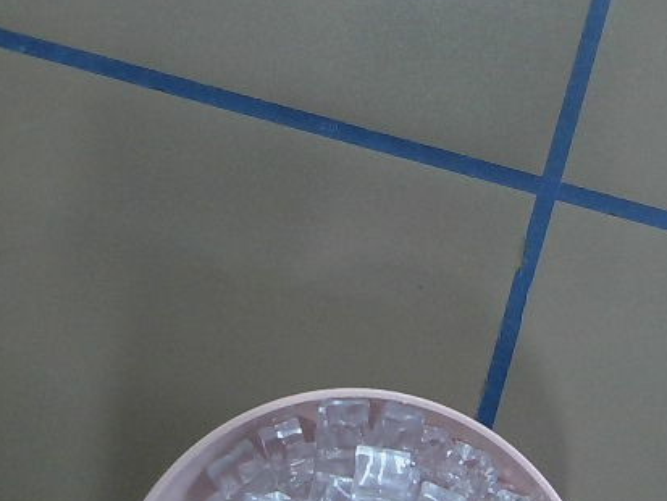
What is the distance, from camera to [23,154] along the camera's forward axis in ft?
1.325

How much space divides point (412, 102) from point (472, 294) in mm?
107

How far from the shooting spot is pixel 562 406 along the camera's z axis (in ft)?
1.293

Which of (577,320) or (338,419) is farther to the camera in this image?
(577,320)

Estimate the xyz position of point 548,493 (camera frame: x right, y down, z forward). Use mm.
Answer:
(86, 97, 296)

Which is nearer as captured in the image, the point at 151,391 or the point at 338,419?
the point at 338,419

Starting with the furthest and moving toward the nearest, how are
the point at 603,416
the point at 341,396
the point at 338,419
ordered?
the point at 603,416 → the point at 338,419 → the point at 341,396

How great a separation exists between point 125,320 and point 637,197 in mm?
281

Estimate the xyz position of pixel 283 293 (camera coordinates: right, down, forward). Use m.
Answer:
(-0.027, 0.023, 0.399)

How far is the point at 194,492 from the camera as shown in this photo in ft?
1.142

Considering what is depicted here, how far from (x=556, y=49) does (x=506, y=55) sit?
2.7cm

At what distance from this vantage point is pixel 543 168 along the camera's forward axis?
1.296ft

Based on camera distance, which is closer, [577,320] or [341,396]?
[341,396]

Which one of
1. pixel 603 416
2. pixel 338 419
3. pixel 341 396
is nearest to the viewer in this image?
pixel 341 396

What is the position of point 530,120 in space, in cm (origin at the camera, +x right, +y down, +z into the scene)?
(10.5, -6.9, 39.5)

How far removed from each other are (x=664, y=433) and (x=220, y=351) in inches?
9.47

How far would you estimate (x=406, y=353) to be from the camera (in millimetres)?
397

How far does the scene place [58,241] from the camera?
0.403 meters

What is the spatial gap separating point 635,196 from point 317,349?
0.188m

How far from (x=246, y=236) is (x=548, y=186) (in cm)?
16.3

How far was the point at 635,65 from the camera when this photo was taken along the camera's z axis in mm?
394

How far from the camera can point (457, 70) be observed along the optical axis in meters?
0.397

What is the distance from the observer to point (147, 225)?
15.81 inches
